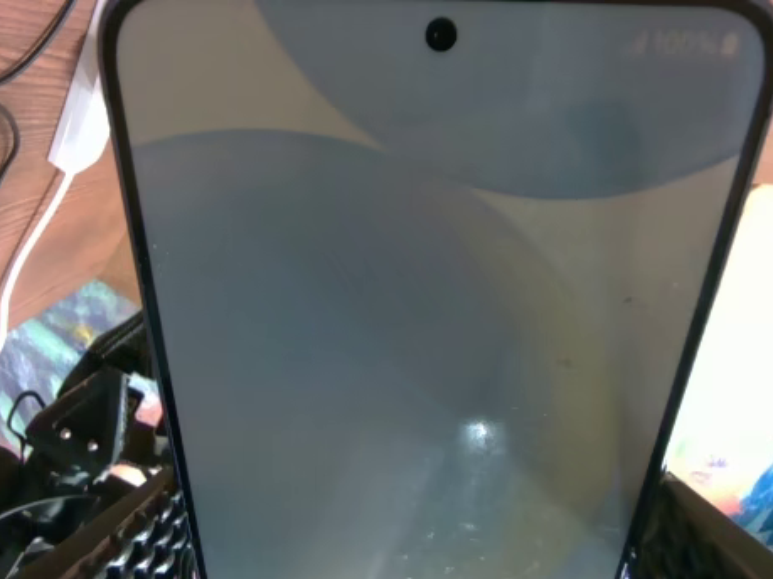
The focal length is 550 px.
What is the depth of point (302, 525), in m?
0.088
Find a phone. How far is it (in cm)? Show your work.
Position in the image: (442, 303)
Opposite edges: (145, 302), (711, 302)
Span in the image = 711 - 145 = 566 px
True span ≈ 7.3 cm
Depth = focal length × true span / span in the image = 550 × 7.3 / 566 = 7.1 cm
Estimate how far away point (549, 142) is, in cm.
6.1
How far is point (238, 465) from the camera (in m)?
0.084
